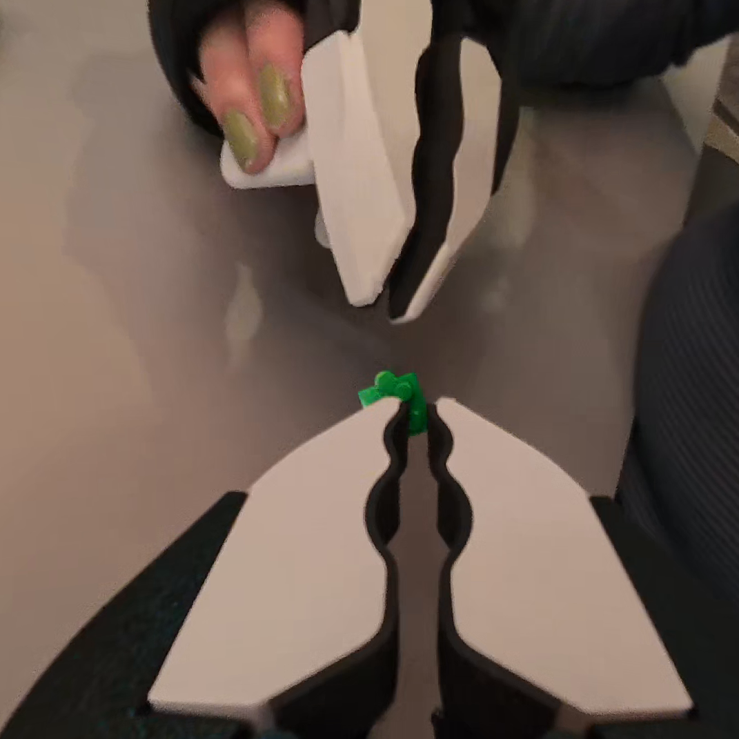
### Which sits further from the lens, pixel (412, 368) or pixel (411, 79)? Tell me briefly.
Comparing pixel (411, 79) with pixel (412, 368), the object at greater depth is pixel (412, 368).

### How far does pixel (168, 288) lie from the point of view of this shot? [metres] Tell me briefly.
The camera is separated from pixel (168, 288) by 0.20 metres.

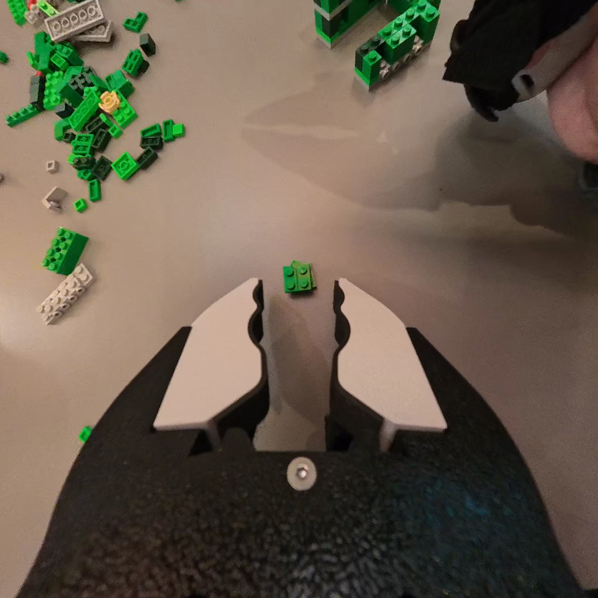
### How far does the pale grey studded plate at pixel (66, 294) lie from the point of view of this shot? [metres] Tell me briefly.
The camera is separated from the pale grey studded plate at pixel (66, 294) by 0.18 metres.

